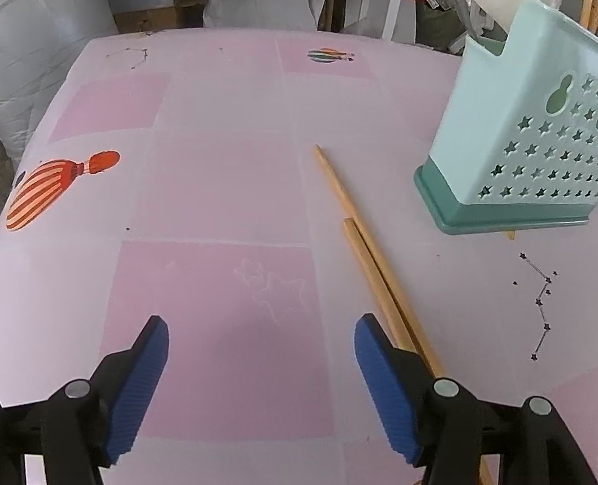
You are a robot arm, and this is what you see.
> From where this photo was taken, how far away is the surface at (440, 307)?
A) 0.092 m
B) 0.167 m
B)
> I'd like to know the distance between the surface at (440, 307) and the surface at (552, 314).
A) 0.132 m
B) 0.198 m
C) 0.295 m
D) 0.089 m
D)
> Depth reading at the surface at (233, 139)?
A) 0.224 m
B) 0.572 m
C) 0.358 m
A)
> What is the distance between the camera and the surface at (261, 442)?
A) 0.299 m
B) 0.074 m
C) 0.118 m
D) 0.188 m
C)
